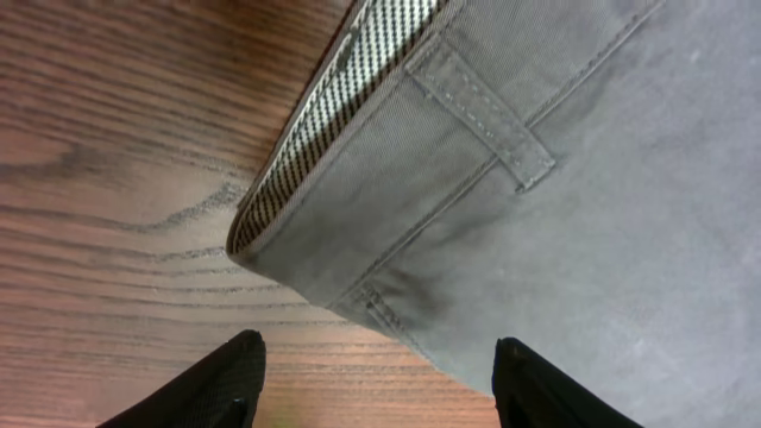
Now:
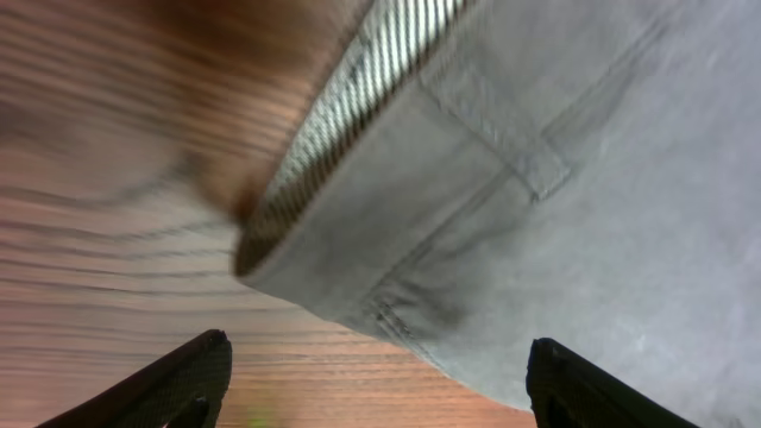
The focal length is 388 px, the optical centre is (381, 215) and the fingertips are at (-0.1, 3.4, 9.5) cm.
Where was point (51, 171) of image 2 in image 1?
[111, 200]
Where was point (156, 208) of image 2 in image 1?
[196, 231]
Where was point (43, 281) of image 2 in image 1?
[99, 294]
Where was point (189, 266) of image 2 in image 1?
[223, 282]
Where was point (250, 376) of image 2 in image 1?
[275, 384]
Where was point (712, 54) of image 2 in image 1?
[696, 49]
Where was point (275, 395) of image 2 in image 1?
[297, 402]
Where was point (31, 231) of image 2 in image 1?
[92, 251]
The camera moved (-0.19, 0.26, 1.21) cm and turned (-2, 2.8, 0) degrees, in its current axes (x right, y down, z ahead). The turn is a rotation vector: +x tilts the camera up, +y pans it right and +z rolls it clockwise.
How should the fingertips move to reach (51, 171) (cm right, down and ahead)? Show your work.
Match in image 1: (111, 200)
Lens distortion: small
With the camera's turn undone = (111, 200) rotated by (2, -2.8, 0) degrees = (81, 186)
Parallax in x = 81 - 51 = 30 px
Pixels from centre = 81 - 381 = -300 px
Depth = (focal length * move right - pixels from centre * move ahead) / parallax = (388 * (-0.19) - (-300) * 1.21) / 30 = (-73.72 - (-363)) / 30 = 289.28 / 30 = 9.6 cm
Right of the camera = (x - centre x) * depth / focal length = (51 - 381) * 9.6 / 388 = -8.2 cm
Down from the camera = (y - centre y) * depth / focal length = (171 - 215) * 9.6 / 388 = -1.1 cm
Offset = (right, down, depth) - fingertips = (-8.2, -1.1, 9.6) - (-0.1, 3.4, 9.5) = (-8.1, -4.5, 0.1) cm
Between the fingers? no
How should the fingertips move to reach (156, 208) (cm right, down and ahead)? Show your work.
Match in image 1: (196, 231)
Lens distortion: small, but the parallax is too slight for a reliable depth
Depth: about 10.3 cm
Right of the camera = (x - centre x) * depth / focal length = (156 - 381) * 10.3 / 388 = -6.0 cm
Down from the camera = (y - centre y) * depth / focal length = (208 - 215) * 10.3 / 388 = -0.2 cm
Offset = (right, down, depth) - fingertips = (-6.0, -0.2, 10.3) - (-0.1, 3.4, 9.5) = (-5.9, -3.6, 0.8) cm
Between the fingers? no
